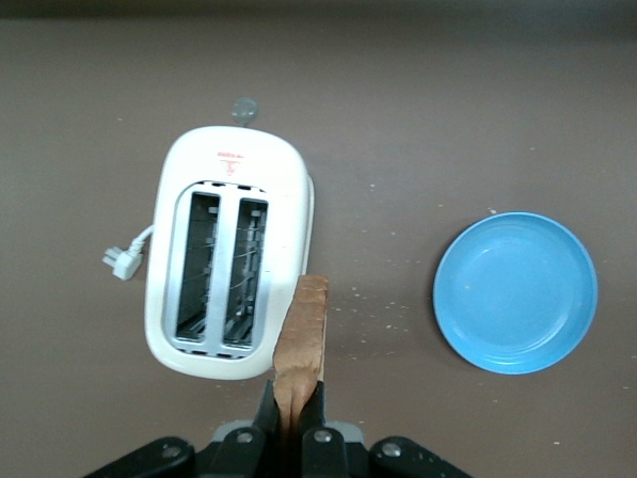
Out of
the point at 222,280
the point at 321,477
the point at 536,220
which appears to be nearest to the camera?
the point at 321,477

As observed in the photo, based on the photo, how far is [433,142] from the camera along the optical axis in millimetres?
515

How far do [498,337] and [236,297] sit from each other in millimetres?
340

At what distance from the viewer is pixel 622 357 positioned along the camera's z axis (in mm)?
525

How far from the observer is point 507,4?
1.681 feet

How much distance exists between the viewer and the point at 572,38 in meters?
0.51

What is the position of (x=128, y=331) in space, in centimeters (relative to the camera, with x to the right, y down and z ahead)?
(-23.8, 11.6, 51.4)

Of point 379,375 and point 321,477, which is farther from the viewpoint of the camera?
point 379,375

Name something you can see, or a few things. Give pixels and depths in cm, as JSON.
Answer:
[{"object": "white two-slot toaster", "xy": [232, 268], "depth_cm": 35.7}]

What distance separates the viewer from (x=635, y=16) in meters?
0.52

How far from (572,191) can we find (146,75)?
549mm

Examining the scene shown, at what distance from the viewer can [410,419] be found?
1.714ft

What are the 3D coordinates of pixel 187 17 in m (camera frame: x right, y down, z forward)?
(-0.160, -0.270, 0.507)

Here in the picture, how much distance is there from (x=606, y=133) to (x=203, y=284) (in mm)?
520

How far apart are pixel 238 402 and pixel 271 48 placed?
0.44 m

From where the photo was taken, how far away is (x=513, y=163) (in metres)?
0.52

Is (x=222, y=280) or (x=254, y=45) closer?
(x=222, y=280)

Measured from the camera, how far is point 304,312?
19.6cm
